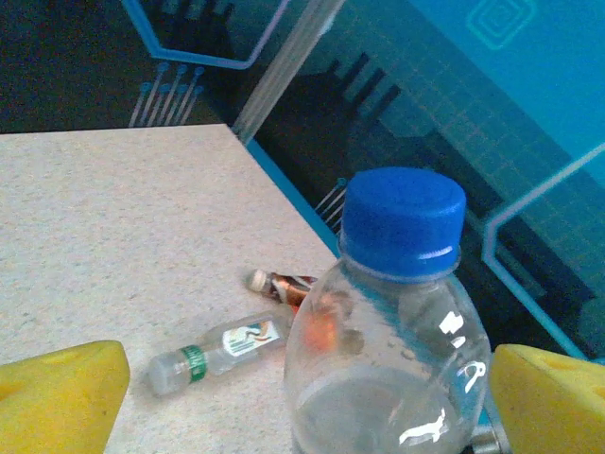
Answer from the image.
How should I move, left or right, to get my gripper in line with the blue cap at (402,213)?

Right.

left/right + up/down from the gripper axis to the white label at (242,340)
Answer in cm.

7.6 cm left and 24.2 cm down.

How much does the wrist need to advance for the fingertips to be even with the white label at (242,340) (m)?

Approximately 0.255 m.

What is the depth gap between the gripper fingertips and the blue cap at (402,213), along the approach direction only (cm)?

Approximately 0.9 cm.

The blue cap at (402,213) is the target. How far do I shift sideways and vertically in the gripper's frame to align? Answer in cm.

2.1 cm right and 3.7 cm up.

